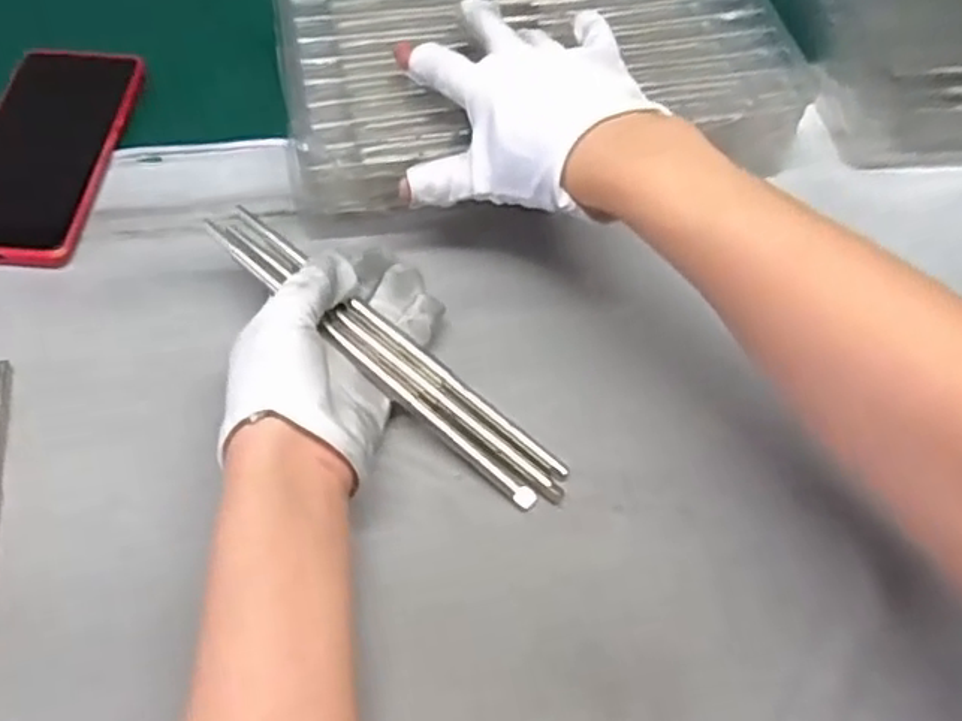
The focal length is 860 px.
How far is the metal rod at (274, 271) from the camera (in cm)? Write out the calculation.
Edges: (223, 217), (537, 495)
Real span ≈ 20.3 cm
Span in the image = √((537 - 223)² + (495 - 217)²) = 419 px
Distance = focal length · real span / span in the image = 860 · 20.3 / 419 = 41.7 cm
